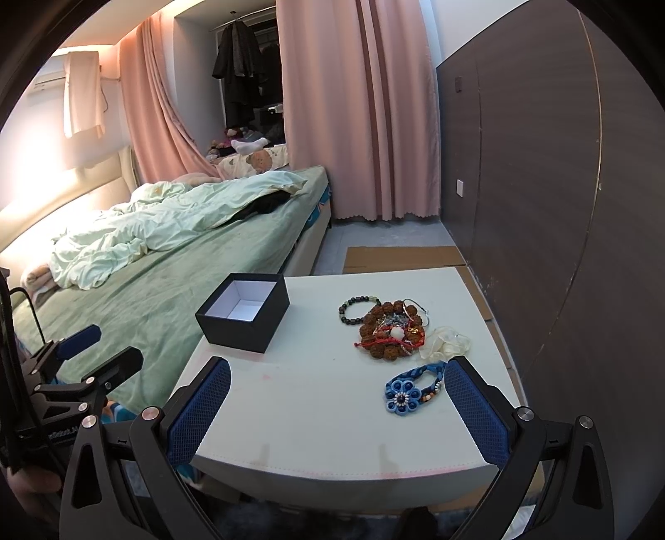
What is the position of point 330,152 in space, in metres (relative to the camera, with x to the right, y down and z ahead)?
(-0.038, -0.910, 1.573)

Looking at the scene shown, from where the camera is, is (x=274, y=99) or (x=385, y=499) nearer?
(x=385, y=499)

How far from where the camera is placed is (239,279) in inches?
16.57

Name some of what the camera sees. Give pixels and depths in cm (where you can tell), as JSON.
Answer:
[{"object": "dark beaded bracelet", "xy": [358, 308]}, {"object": "blue flower-knot ornament", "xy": [410, 389], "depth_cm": 25.0}, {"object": "brown seed-bead bracelet", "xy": [391, 335]}]

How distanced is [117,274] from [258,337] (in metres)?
0.743

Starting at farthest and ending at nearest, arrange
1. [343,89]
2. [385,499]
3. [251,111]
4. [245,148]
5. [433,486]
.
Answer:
[251,111] → [245,148] → [343,89] → [385,499] → [433,486]

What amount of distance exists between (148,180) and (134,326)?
2186mm

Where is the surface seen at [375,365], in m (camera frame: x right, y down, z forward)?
(0.049, 0.099, 0.306)

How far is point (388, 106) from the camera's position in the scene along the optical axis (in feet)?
4.298

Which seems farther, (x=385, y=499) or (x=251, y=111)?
(x=251, y=111)

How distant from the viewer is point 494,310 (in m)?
0.915

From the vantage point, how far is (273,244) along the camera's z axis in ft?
2.410

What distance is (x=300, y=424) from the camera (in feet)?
0.808

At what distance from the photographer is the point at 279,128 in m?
1.708

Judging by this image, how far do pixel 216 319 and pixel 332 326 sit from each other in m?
0.168

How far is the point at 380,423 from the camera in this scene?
0.238m

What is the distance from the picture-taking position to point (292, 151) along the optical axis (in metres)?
1.608

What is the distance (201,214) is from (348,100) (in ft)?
3.981
